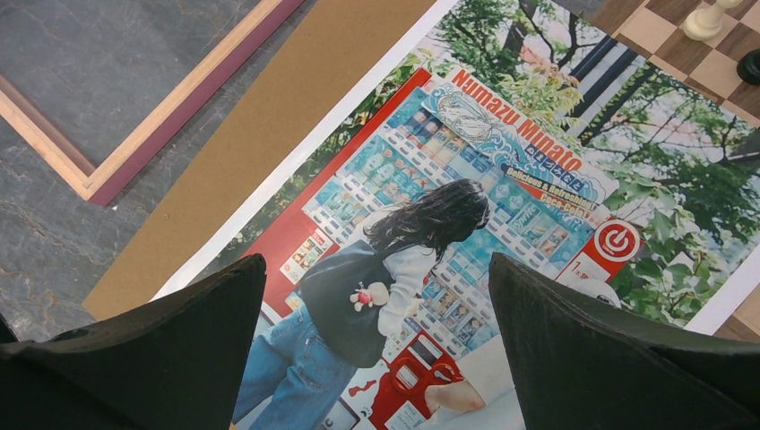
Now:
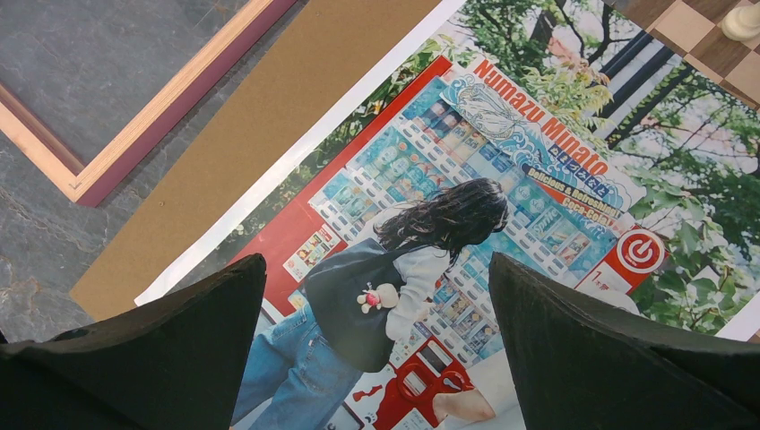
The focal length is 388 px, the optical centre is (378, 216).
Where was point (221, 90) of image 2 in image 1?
[220, 110]
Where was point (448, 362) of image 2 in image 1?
[438, 355]
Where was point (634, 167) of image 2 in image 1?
[606, 162]
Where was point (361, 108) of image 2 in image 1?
[349, 120]
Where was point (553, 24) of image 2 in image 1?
[524, 34]
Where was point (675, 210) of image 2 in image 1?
[647, 201]
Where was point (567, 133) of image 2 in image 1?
[542, 133]
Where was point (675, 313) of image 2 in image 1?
[653, 299]
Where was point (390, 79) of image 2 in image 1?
[374, 92]
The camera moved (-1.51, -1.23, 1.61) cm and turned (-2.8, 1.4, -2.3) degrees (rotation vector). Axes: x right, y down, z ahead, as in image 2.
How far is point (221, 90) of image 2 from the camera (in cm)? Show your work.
In image 1: (220, 110)
Lens distortion: small
With the camera's turn undone = (220, 110) rotated by (2.8, -1.4, 2.3) degrees = (211, 81)
Disparity in x = 211 - 221 = -10 px
Pixels from centre = 211 - 378 = -167 px
Depth = (focal length * move right - pixels from centre * move ahead) / disparity = (388 * (-1.51) - (-167) * 1.61) / (-10) = (-585.88 - (-268.87)) / (-10) = -317.01 / (-10) = 31.7 cm
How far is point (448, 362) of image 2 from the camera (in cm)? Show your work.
In image 1: (438, 355)
Lens distortion: small
With the camera's turn undone = (438, 355) rotated by (2.8, -1.4, 2.3) degrees = (422, 336)
Disparity in x = 422 - 448 = -26 px
Pixels from centre = 422 - 378 = 44 px
Depth = (focal length * move right - pixels from centre * move ahead) / disparity = (388 * (-1.51) - 44 * 1.61) / (-26) = (-585.88 - 70.84) / (-26) = -656.72 / (-26) = 25.3 cm
